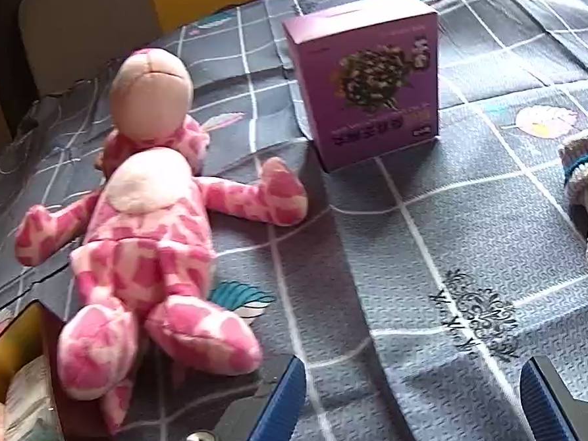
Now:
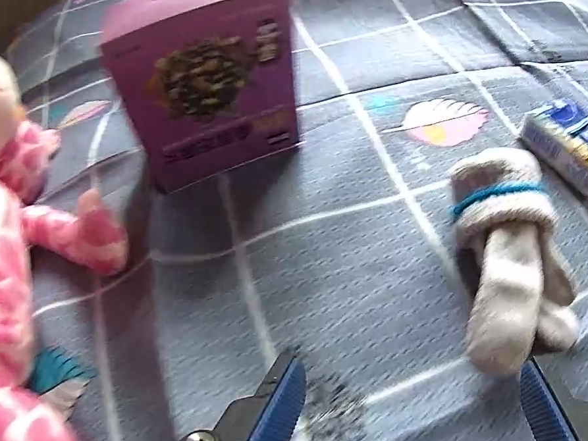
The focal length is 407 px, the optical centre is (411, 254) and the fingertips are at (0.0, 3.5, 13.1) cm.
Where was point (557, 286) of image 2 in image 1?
out of view
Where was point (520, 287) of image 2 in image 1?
out of view
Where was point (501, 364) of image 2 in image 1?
out of view
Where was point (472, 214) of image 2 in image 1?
[579, 172]
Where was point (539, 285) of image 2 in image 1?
out of view
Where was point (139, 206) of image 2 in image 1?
[310, 177]
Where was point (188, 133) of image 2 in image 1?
[356, 120]
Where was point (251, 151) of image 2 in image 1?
[400, 140]
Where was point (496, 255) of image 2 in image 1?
out of view
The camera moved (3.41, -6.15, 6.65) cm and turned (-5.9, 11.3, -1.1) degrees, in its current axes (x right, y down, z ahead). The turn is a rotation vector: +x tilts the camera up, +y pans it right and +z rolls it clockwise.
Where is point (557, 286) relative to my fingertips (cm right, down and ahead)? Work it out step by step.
Same point in image 1: out of view, so can't triangulate
Depth by eye: about 19.3 cm
Right of the camera: about 7.3 cm
Down from the camera: about 1.6 cm
Offset = (right, down, depth) - fingertips = (7.3, 1.6, 19.3) - (0.0, 3.5, 13.1) = (7.3, -1.9, 6.2) cm
Between the fingers? no
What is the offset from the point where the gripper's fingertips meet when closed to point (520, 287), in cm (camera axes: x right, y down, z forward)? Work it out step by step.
Same point in image 1: out of view, so can't triangulate
Depth by eye: about 18.0 cm
Right of the camera: about 5.0 cm
Down from the camera: about 1.5 cm
Offset = (right, down, depth) - fingertips = (5.0, 1.5, 18.0) - (0.0, 3.5, 13.1) = (5.0, -2.0, 4.9) cm
Between the fingers? no
